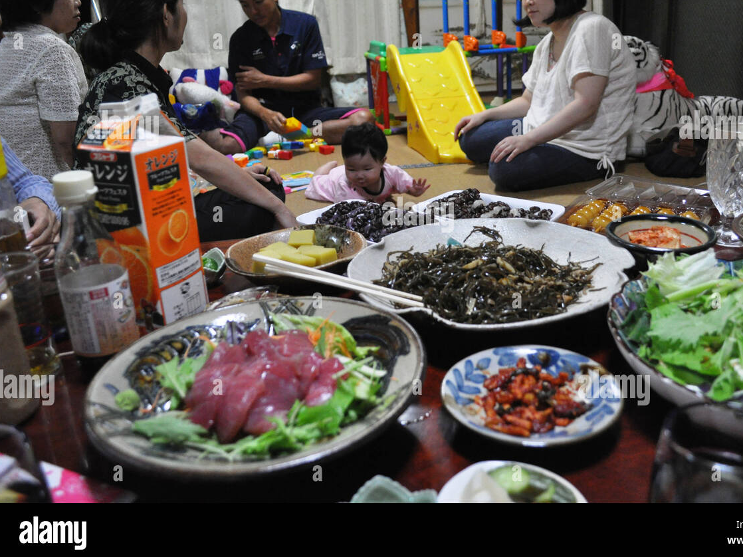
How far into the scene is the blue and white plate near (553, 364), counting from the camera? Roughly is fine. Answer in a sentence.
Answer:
The z-distance from the camera to the blue and white plate near (553, 364) is 75 cm.
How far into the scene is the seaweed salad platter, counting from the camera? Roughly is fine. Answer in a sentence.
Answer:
The z-distance from the camera to the seaweed salad platter is 92 cm.
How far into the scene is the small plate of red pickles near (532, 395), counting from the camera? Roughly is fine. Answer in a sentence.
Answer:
The z-distance from the camera to the small plate of red pickles near (532, 395) is 70 cm.
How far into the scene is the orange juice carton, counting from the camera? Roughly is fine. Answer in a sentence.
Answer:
The z-distance from the camera to the orange juice carton is 79 cm.
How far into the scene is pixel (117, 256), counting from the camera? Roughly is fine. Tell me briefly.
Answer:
The z-distance from the camera to pixel (117, 256) is 80 cm.
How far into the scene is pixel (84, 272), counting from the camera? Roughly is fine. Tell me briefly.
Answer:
The z-distance from the camera to pixel (84, 272) is 78 cm.
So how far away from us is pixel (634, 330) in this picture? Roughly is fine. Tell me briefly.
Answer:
Pixel (634, 330) sits 75 cm from the camera.
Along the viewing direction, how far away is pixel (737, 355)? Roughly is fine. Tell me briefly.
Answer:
Pixel (737, 355) has a depth from the camera of 69 cm.
